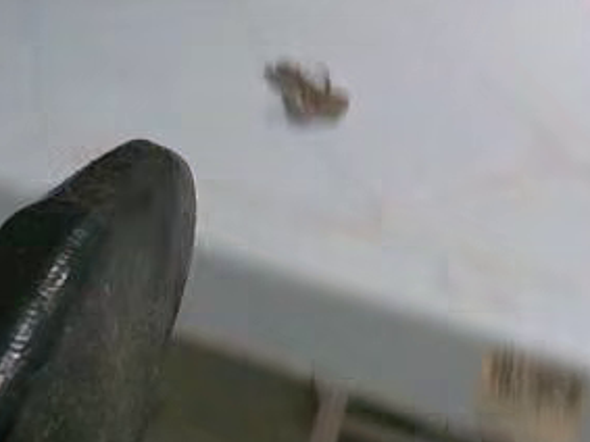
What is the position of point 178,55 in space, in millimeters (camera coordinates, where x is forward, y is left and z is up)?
(426, 58, 83)

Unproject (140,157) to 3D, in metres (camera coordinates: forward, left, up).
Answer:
(0.096, 0.017, 0.007)

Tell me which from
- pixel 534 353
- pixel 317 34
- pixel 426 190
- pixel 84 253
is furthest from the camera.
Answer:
pixel 317 34

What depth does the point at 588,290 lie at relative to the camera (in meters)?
0.28

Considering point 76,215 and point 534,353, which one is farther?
point 534,353

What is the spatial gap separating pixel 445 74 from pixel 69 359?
38.3 cm

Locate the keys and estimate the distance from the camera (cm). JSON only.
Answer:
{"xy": [305, 88], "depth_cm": 39.2}

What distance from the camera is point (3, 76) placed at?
392mm

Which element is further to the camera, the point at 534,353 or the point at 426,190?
the point at 426,190

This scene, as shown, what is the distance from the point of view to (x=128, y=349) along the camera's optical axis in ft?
0.27

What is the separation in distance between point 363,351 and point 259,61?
0.634 ft

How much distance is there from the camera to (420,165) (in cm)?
34.4

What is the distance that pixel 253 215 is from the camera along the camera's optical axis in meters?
0.30

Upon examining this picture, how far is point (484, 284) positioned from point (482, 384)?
1.29 inches

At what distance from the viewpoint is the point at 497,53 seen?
1.522ft

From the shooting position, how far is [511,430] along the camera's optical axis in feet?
0.86

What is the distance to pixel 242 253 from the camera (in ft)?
0.95
